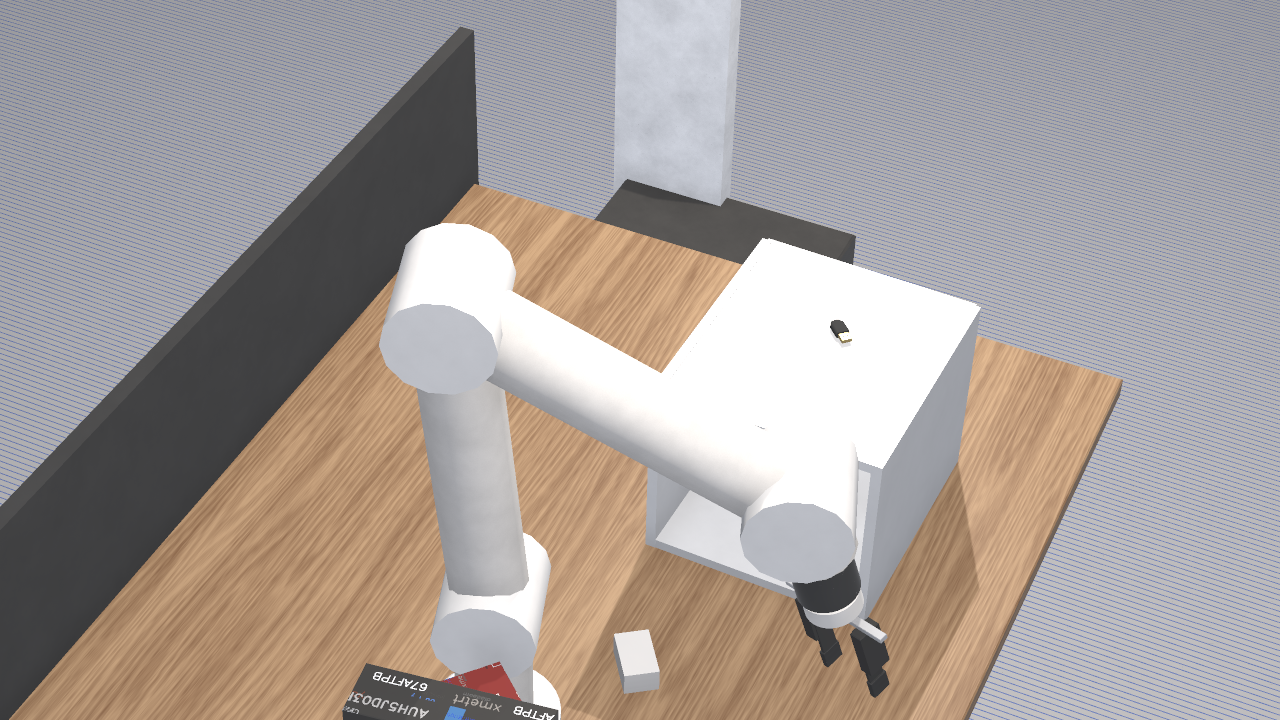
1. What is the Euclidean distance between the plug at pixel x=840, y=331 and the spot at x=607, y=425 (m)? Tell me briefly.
Best guess: 0.55 m.
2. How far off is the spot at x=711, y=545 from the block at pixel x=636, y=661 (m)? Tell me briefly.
Estimated: 0.21 m.
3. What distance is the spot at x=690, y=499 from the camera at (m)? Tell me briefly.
Its depth is about 2.72 m.
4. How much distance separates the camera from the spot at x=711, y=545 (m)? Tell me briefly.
Maybe 2.67 m.
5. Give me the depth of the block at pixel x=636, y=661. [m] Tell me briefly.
Roughly 2.51 m.
